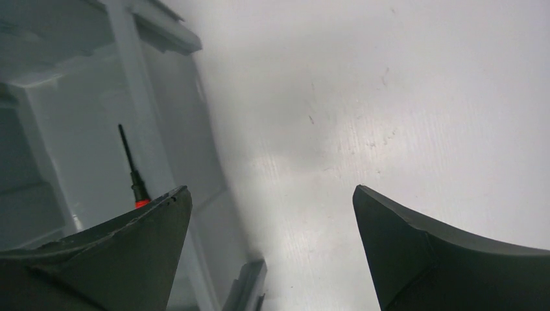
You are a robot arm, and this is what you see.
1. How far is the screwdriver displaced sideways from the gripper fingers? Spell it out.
left: nineteen centimetres
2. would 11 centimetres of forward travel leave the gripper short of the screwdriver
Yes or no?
yes
